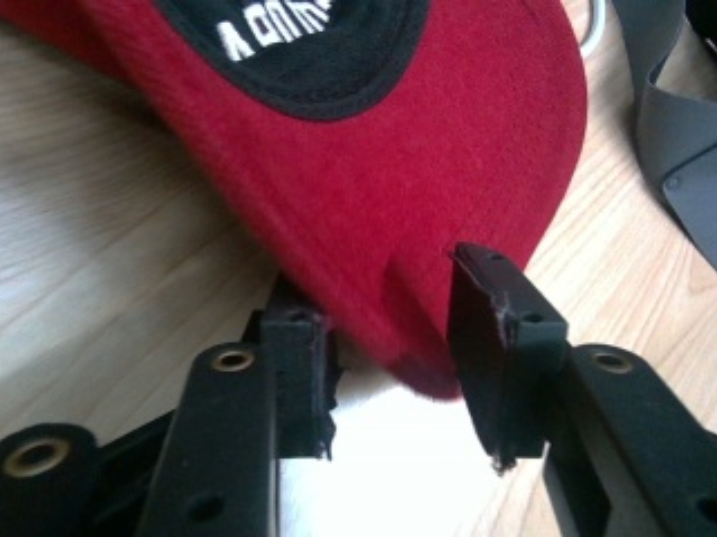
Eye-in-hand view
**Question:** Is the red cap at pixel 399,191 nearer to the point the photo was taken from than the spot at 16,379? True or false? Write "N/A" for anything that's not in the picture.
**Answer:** false

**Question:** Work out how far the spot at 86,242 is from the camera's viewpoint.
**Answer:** By my estimate, the spot at 86,242 is 106mm from the camera.

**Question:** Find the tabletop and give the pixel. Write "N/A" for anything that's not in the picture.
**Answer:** 16,224

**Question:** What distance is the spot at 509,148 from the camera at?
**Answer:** In camera coordinates, the spot at 509,148 has a depth of 177mm.

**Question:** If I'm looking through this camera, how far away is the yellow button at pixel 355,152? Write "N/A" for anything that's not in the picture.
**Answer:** N/A

